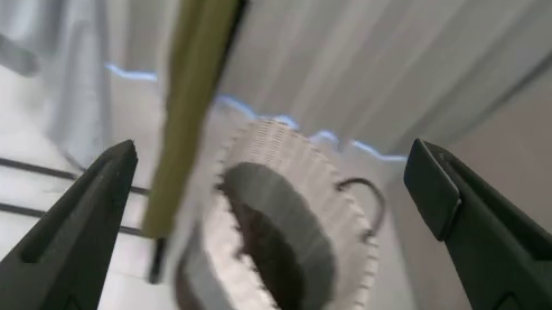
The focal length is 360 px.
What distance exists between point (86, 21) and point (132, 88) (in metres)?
1.037

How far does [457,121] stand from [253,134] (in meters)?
1.098

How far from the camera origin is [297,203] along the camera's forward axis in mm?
1007

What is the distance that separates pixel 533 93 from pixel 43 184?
1.600m

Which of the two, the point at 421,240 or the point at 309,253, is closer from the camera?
the point at 309,253

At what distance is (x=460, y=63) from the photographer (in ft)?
4.552

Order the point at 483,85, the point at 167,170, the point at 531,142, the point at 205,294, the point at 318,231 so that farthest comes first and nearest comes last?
the point at 483,85 → the point at 531,142 → the point at 318,231 → the point at 205,294 → the point at 167,170

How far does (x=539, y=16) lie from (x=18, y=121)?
1.749m

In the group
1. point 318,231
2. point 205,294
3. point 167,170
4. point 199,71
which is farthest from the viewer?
point 318,231

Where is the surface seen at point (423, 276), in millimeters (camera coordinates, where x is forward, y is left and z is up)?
(1366, -542, -450)

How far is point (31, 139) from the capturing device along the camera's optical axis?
1.100 m

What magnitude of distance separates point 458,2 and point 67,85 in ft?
3.917

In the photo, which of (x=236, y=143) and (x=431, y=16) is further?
(x=431, y=16)

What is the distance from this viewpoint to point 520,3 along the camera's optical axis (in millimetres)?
1215

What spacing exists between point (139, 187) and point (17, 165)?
0.368m

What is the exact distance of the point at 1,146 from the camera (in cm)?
104.3

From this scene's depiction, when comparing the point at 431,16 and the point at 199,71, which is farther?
the point at 431,16

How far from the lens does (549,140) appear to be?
1163 mm

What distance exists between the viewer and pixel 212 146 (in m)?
1.411

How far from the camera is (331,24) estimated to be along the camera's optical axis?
1283 millimetres

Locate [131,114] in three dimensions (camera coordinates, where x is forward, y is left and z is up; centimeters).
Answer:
(134.0, 55.3, 15.5)

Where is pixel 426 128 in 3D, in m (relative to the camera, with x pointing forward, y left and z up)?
(1.645, -0.657, 0.119)

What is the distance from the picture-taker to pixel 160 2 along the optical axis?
4.025 ft
